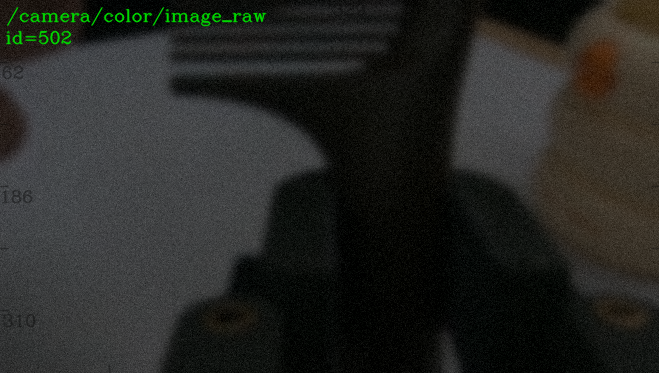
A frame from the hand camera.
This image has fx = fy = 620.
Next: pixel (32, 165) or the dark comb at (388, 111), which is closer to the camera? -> dark comb at (388, 111)
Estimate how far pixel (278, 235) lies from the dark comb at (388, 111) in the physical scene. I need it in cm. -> 2.4
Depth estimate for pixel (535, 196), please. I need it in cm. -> 29.5
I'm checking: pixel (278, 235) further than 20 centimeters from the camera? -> No
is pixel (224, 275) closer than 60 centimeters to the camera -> Yes
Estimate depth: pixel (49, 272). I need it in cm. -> 25.4
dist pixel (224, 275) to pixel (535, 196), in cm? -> 15.2
